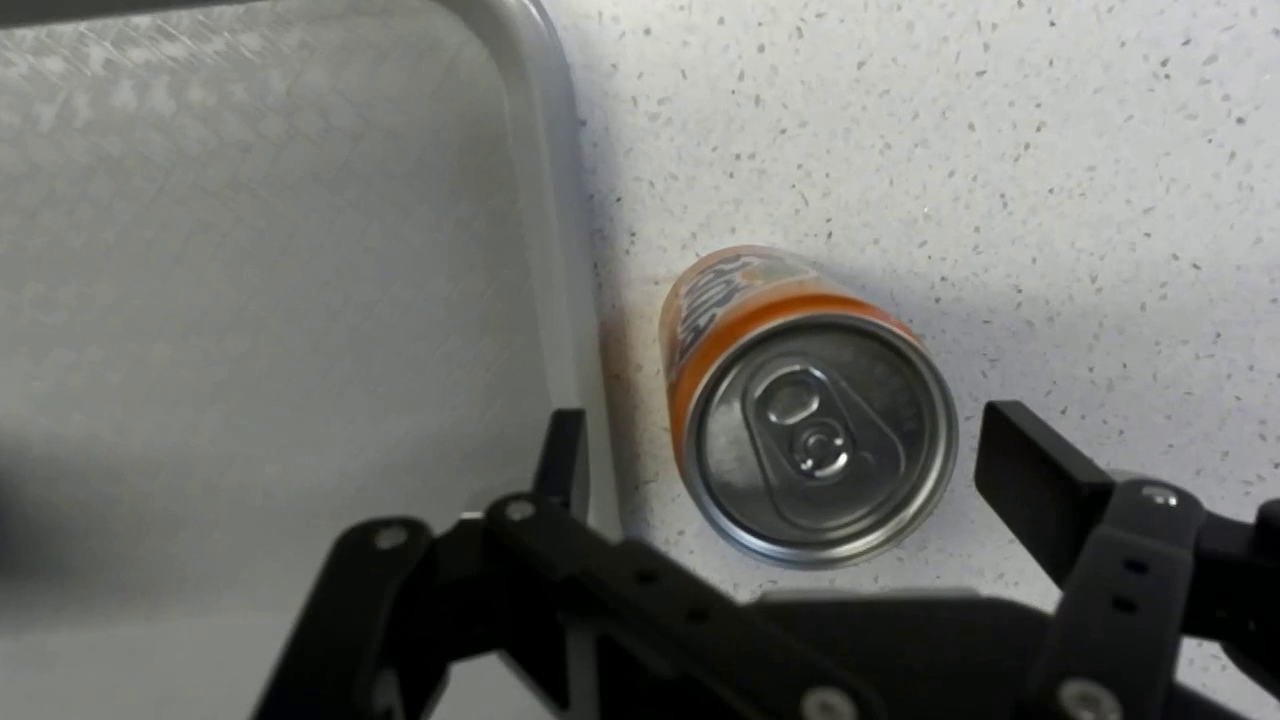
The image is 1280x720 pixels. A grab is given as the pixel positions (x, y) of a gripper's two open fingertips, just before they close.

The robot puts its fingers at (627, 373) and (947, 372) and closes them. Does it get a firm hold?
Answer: Yes

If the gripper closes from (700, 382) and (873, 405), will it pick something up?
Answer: No

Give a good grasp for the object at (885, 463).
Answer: [[651, 486], [926, 302]]

